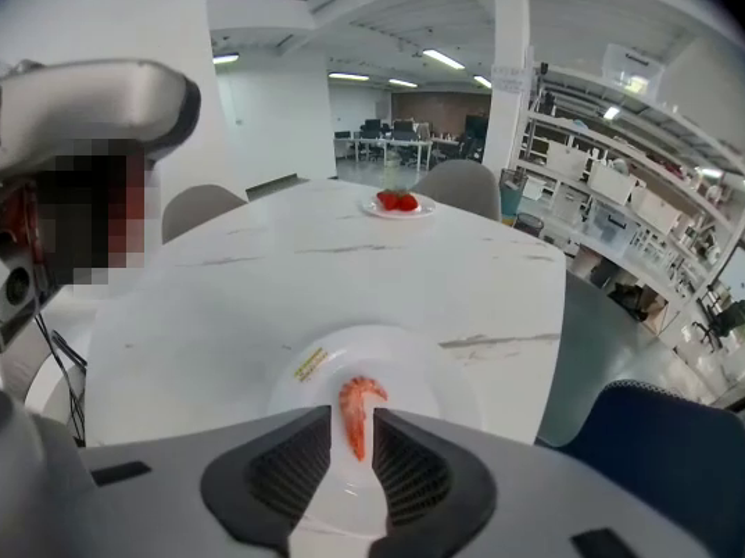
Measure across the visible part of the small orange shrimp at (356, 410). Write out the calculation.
Physical span ≈ 4.8 cm
Opposite edges: (346, 438), (370, 377)
Span in pixels = √((370 - 346)² + (438 - 377)²) = 66 px
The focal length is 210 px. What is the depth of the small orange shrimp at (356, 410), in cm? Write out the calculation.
Distance from the camera = focal length · physical span / span in pixels = 210 · 4.8 / 66 = 15.3 cm
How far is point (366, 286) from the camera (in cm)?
23.6
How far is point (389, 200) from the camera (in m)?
0.377
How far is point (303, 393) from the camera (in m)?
0.151
